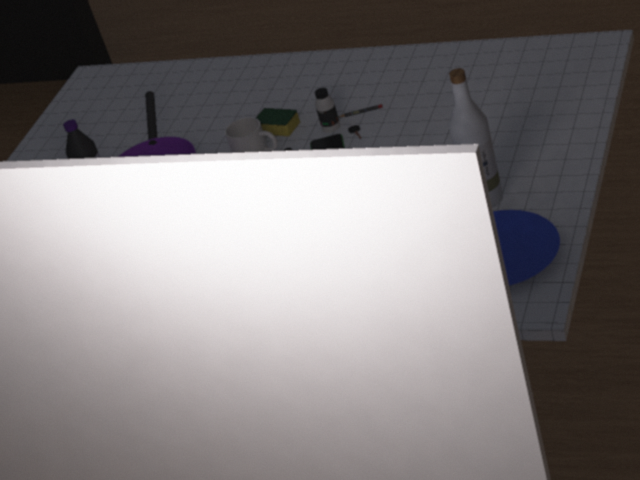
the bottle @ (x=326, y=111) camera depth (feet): 10.1
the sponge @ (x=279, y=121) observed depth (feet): 10.2
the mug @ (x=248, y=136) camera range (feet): 9.9
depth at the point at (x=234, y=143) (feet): 10.0
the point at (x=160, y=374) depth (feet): 7.7
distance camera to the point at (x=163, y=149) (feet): 10.0
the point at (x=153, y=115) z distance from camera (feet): 10.2
